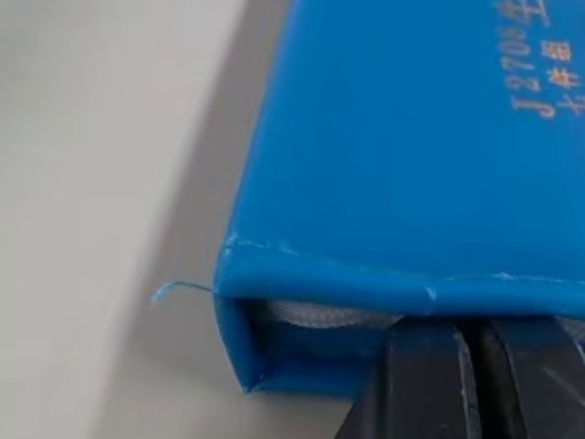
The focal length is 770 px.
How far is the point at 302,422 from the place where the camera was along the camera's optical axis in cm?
10.5

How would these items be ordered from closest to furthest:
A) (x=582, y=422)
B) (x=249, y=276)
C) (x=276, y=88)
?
1. (x=582, y=422)
2. (x=249, y=276)
3. (x=276, y=88)

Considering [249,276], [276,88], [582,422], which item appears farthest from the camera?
[276,88]

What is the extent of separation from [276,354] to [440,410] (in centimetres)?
3.4

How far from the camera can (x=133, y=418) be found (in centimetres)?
10.7

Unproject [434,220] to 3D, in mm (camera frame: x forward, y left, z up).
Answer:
(92, -17, 0)

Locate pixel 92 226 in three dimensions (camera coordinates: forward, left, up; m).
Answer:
(0.134, 0.033, -0.001)

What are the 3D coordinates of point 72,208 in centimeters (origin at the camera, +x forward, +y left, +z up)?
(13.8, 3.7, 0.2)

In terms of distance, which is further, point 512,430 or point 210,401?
point 210,401

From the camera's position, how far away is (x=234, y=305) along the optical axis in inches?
3.55

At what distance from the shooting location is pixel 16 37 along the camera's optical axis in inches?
6.94

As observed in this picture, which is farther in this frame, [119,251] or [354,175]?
[119,251]

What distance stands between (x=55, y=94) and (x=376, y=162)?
0.09 meters

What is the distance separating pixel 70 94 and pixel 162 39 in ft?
0.09

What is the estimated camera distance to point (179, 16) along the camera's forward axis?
0.18 meters

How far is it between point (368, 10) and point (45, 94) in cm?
7.0

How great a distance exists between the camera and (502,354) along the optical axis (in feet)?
0.25

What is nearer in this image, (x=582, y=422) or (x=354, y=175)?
(x=582, y=422)

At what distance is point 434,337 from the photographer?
8.0 centimetres

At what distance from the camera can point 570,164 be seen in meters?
0.10

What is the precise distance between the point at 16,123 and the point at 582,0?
110 millimetres

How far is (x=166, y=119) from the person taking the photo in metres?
0.16
